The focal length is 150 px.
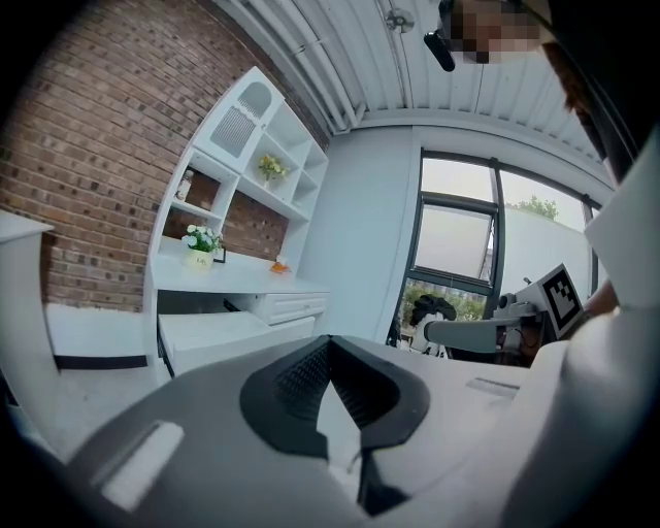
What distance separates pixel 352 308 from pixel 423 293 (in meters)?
0.73

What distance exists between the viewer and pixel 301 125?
944mm

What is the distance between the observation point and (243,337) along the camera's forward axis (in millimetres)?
254

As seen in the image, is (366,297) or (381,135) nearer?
(366,297)

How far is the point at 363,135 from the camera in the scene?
1.58 m

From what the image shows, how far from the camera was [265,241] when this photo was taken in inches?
52.02

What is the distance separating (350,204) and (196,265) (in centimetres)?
136.0

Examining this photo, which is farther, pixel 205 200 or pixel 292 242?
pixel 292 242

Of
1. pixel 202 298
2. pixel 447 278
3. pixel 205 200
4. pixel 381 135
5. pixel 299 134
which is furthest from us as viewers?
pixel 381 135

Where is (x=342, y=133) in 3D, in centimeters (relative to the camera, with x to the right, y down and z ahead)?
(14.7, -153.5, 155.1)

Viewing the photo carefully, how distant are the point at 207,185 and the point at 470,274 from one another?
2296 mm

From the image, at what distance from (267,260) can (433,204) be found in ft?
5.89

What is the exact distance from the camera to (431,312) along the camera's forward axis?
1140mm

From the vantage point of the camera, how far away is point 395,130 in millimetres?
1425

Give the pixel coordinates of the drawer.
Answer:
(223,332)

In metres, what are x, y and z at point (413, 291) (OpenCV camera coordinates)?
(0.816, 0.297, 1.421)

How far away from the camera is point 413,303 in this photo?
1403 millimetres

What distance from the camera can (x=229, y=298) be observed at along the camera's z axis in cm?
70.4
